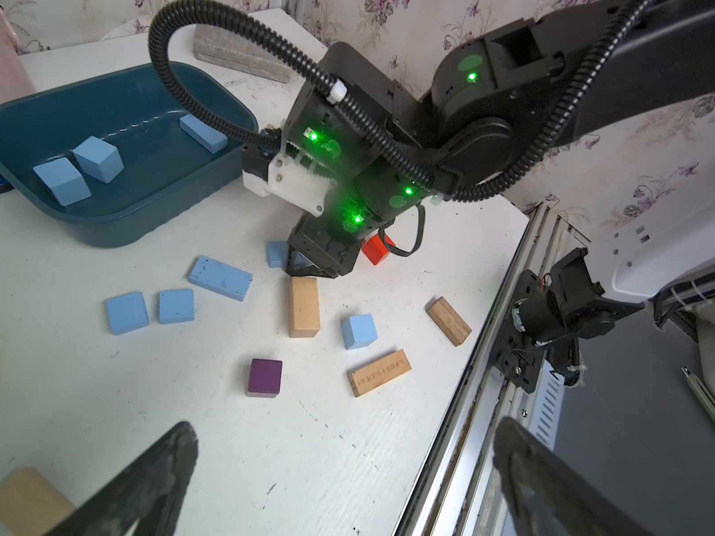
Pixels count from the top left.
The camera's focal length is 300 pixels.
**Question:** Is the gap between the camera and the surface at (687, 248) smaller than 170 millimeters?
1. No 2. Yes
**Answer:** 1. No

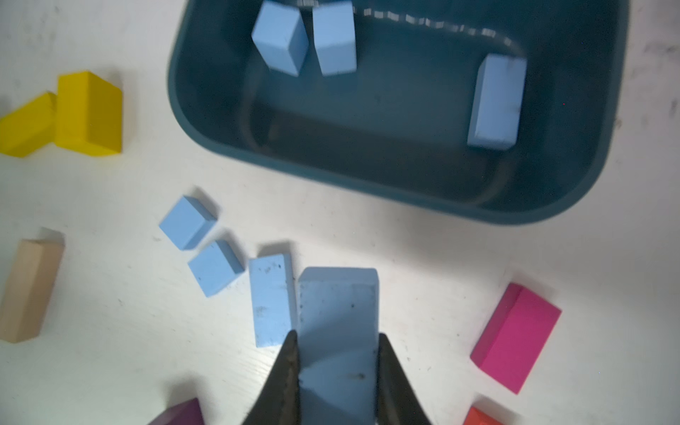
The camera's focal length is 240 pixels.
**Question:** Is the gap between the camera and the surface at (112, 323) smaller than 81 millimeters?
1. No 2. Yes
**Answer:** 1. No

